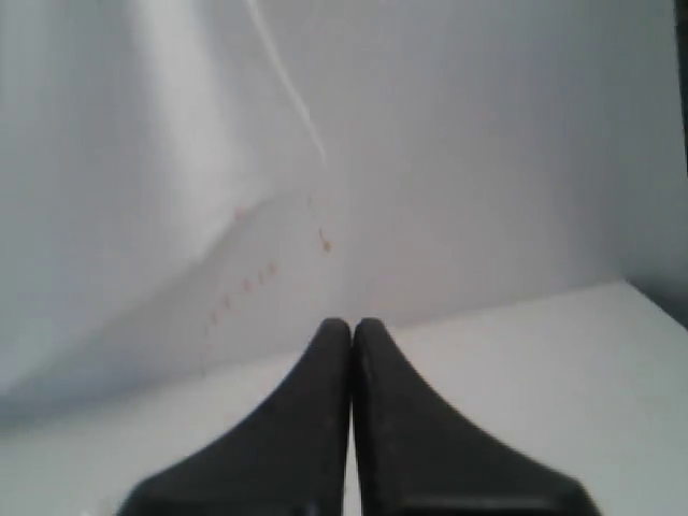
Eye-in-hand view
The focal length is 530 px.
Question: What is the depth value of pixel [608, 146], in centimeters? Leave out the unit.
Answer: 65.0

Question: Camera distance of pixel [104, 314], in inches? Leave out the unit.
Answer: 28.7

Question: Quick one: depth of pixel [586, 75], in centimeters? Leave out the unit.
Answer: 61.6

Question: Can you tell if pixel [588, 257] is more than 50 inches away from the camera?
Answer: no

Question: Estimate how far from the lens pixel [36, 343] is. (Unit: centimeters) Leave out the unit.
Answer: 74.8

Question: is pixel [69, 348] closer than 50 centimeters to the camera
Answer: no

